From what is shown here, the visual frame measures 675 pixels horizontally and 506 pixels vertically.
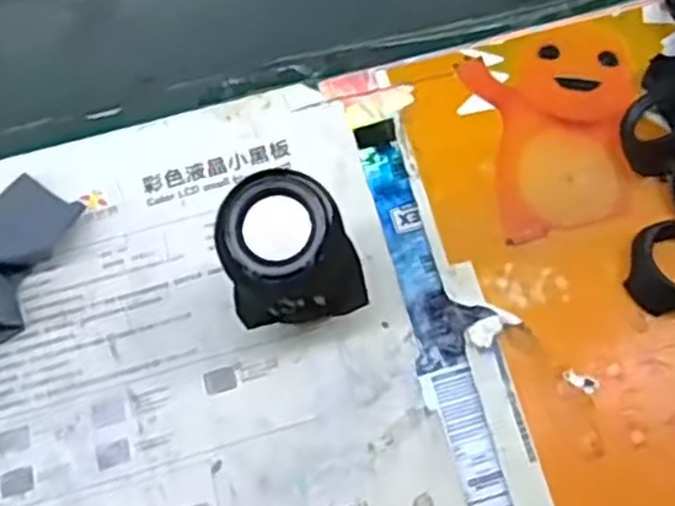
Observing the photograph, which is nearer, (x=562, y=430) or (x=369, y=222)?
(x=562, y=430)

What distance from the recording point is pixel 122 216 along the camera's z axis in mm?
558

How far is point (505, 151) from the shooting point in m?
0.549

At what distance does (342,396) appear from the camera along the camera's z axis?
504 mm

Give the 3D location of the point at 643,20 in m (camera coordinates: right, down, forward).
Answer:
(0.241, -0.184, 0.581)

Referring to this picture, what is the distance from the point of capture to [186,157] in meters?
0.570

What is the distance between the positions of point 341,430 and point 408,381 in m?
0.052

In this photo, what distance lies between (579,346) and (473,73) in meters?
0.215

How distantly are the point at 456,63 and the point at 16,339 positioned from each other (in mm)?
368

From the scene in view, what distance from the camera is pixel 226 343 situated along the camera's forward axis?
52.3 cm

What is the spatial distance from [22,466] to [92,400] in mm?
54

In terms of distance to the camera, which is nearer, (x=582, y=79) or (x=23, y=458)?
(x=23, y=458)

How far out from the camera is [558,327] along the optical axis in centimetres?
50.5

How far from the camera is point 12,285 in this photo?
53.9 centimetres

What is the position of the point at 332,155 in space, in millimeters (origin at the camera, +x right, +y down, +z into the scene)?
(-3, -73, 559)

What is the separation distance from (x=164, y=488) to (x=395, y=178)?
0.249m

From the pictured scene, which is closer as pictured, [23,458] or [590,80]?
[23,458]

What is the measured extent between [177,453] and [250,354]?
73mm

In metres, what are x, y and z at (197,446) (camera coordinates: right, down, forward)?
(-0.086, 0.117, 0.503)

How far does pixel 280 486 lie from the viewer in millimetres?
496

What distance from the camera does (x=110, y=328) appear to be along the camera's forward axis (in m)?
0.532
